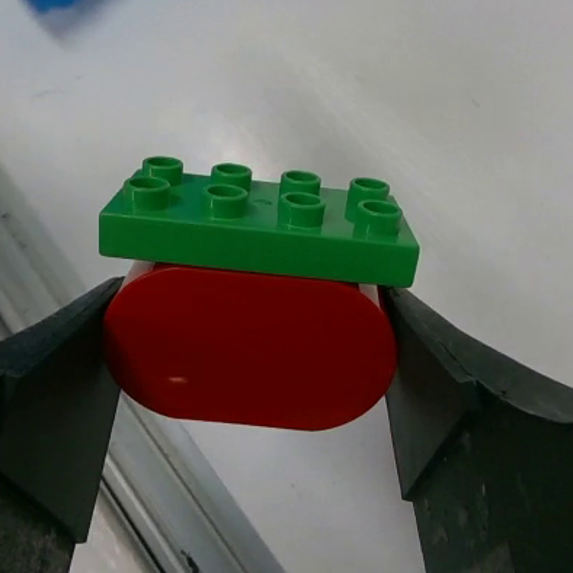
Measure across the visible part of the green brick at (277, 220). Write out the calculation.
True size ≈ 6.2 cm
Endpoints: (108, 203), (413, 235)
Size in the image = √((413 - 108)² + (235 - 203)²) = 307 px
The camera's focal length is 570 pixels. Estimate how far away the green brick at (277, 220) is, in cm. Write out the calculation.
Depth = focal length × true size / size in the image = 570 × 6.2 / 307 = 11.5 cm
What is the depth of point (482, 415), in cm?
7.2
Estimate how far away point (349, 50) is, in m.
0.402
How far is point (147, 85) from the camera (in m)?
0.426
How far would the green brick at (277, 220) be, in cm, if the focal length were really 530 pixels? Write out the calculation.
Depth = focal length × true size / size in the image = 530 × 6.2 / 307 = 10.7 cm
